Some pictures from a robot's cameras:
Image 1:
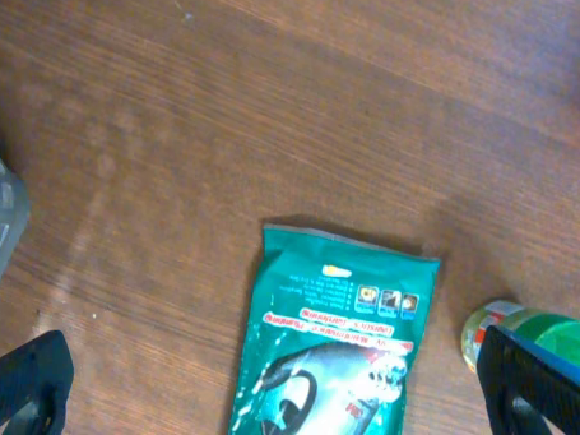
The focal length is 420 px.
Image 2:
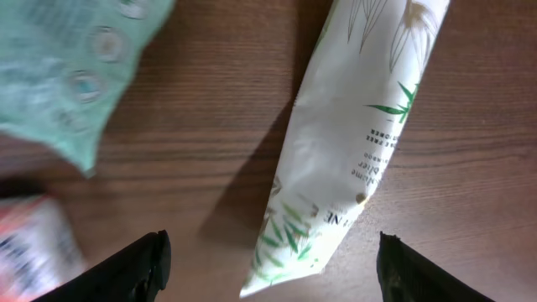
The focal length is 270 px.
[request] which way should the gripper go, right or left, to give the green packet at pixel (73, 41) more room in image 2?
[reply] Right
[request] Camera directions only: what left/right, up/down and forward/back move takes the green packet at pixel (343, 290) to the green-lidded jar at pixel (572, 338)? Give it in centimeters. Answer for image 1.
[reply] Right by 13.5 cm, then down by 2.0 cm, then back by 5.5 cm
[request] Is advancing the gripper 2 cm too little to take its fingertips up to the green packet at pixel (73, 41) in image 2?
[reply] Yes
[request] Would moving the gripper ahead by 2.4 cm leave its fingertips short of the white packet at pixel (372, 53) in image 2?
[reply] Yes
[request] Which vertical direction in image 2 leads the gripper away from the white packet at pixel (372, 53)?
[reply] Down
